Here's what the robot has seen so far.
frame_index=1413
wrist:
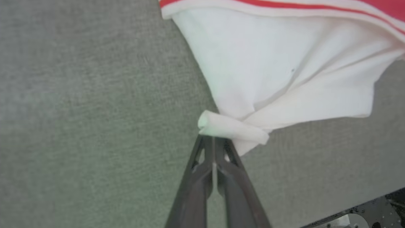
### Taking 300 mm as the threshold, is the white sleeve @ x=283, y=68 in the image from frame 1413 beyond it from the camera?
Nope.

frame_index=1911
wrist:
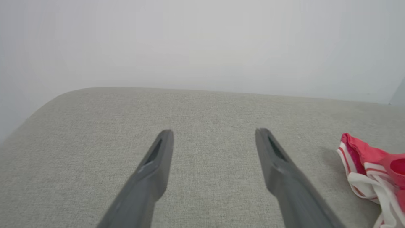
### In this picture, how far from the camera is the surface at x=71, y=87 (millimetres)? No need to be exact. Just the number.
583

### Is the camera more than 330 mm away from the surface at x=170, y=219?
Nope.

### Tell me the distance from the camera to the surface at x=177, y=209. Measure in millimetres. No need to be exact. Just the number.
217

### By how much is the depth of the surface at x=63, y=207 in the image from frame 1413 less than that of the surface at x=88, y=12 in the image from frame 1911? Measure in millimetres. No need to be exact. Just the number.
354

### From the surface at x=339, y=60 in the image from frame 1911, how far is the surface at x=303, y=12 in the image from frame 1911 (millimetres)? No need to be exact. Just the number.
201

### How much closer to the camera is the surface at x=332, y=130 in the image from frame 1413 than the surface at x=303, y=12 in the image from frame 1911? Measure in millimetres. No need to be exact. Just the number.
380

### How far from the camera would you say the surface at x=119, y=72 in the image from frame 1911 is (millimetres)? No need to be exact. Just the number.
569

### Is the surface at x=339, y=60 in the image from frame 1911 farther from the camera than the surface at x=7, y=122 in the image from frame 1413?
Yep.

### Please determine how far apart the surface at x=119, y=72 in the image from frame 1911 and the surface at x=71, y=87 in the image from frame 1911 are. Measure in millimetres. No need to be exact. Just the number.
145

